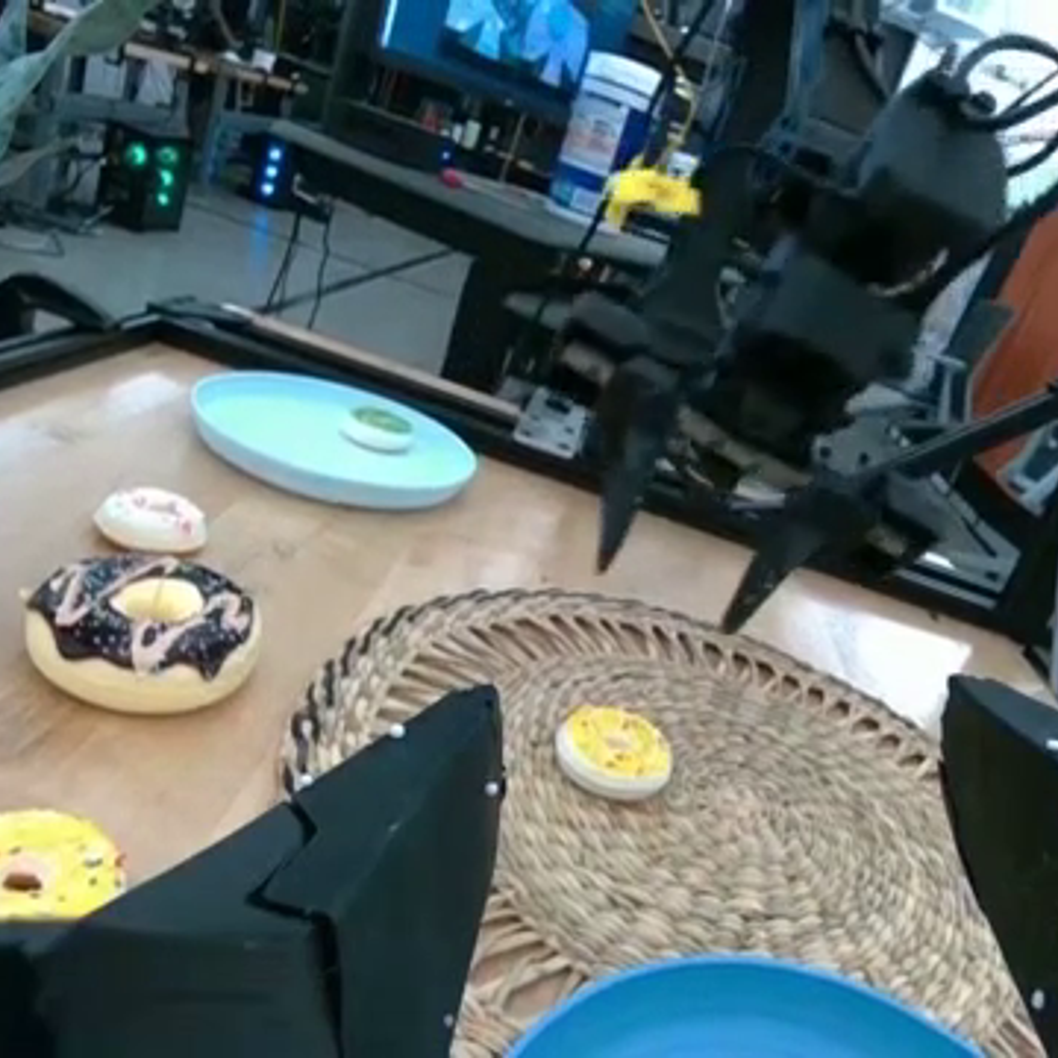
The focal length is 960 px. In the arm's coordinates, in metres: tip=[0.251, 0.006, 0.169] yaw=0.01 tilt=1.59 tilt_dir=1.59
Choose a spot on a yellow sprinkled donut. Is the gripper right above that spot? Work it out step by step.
Yellow sprinkled donut: pixel (27, 865)
Where the gripper would land: below the picture
Gap right in the picture ≈ -0.126 m
Gap up in the picture ≈ 0.116 m
Picture right, in the arm's axes = (cos(yaw), sin(yaw)) = (cos(0.01), sin(0.01)) = (1.000, 0.010)
Picture up, in the arm's axes = (-sin(yaw), cos(yaw)) = (-0.010, 1.000)
Move = gap right · picture right + gap up · picture up = -0.126 · (1.000, 0.010) + 0.116 · (-0.010, 1.000) = (-0.127, 0.115) m
Goal = tip + move = (0.251, 0.006) + (-0.127, 0.115) = (0.124, 0.121) m
Distance to move = √((-0.127)² + 0.115²) = 0.171 m
Lined up (within 0.02 m)? 0.171 ≥ 0.02, so no
